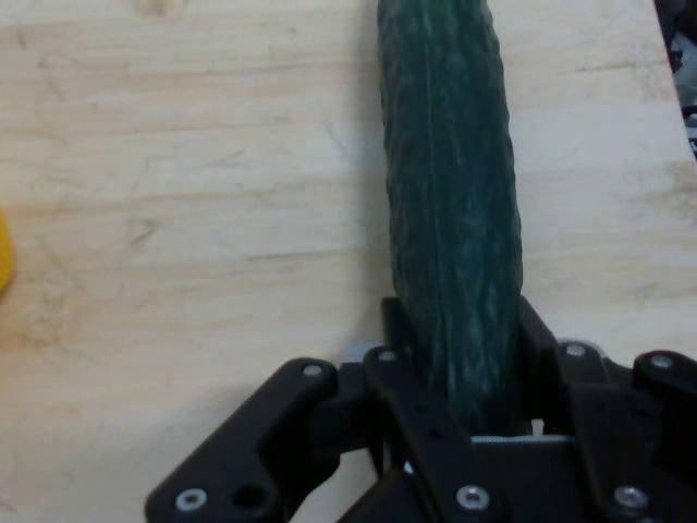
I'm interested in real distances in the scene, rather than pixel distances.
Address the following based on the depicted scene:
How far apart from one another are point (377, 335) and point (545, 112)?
10.4 centimetres

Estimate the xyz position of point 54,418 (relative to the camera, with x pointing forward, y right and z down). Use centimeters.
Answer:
(20.3, -9.0, 4.8)

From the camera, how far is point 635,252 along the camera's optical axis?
0.729 feet

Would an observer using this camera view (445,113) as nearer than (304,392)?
No

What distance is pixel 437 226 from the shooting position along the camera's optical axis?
0.175 m

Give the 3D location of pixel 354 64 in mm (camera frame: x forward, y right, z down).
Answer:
(248, 2, -74)

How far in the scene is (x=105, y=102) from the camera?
24.2cm

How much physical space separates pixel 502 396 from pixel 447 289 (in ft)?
0.097

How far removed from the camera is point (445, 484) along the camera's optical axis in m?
0.099

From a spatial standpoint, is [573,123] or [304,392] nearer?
[304,392]

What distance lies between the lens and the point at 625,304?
0.708 feet

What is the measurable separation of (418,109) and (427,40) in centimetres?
2.3

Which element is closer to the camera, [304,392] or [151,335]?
[304,392]

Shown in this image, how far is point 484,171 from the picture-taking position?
181 mm

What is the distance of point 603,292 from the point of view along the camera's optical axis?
21.7 centimetres

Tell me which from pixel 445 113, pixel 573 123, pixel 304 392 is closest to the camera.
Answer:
pixel 304 392

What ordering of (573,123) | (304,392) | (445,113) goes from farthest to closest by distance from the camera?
(573,123) > (445,113) > (304,392)

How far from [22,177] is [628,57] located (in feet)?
0.736

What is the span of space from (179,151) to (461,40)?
0.105 metres

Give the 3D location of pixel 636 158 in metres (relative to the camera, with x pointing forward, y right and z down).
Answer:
(0.235, 0.101, -0.036)

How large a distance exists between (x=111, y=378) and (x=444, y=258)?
0.366ft

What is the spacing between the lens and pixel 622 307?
21.5cm

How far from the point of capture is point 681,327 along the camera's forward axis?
21.4 cm
